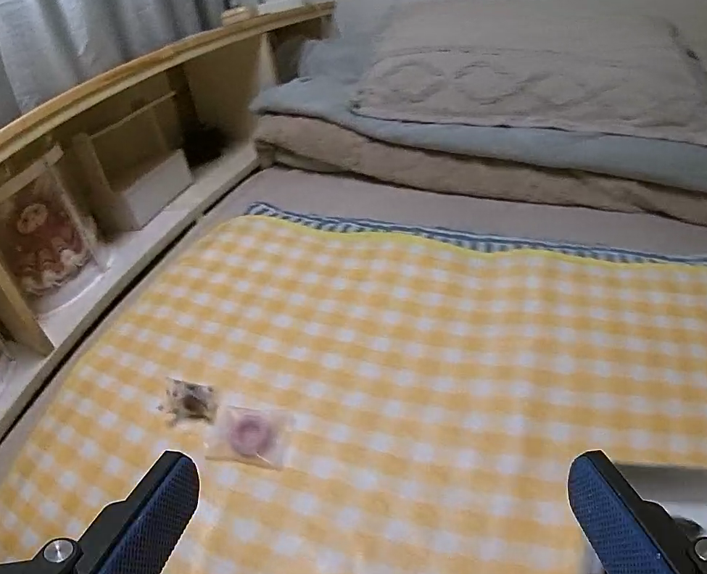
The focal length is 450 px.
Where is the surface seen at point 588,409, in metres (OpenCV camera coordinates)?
(0.209, 0.107, 0.350)

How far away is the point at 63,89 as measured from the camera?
0.765 m

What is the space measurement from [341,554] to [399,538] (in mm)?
45

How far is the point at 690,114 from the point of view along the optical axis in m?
0.578

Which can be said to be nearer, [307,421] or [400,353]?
[307,421]

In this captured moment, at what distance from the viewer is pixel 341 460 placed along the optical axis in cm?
35.8

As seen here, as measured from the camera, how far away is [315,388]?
0.424 m

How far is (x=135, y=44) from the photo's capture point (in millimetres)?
883

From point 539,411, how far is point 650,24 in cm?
91.4

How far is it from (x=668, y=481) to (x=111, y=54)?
4.021 feet

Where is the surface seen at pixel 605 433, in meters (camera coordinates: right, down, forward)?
(0.217, 0.123, 0.328)

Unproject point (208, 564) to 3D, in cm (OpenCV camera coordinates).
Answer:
(-11.7, 21.2, 28.7)

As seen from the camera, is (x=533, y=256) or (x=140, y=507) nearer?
(x=140, y=507)

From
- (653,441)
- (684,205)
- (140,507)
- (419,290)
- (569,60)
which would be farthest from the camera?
(569,60)

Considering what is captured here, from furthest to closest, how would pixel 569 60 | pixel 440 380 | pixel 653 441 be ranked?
pixel 569 60, pixel 440 380, pixel 653 441

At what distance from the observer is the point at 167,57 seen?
24.72 inches

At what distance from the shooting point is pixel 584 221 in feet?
2.035

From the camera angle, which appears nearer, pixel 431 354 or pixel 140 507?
pixel 140 507

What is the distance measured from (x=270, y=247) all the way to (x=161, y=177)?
32.9cm

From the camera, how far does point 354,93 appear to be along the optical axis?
79.4 centimetres

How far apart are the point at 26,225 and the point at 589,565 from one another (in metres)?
0.796

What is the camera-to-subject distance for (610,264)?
48.9 cm

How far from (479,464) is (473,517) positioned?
4.8 cm
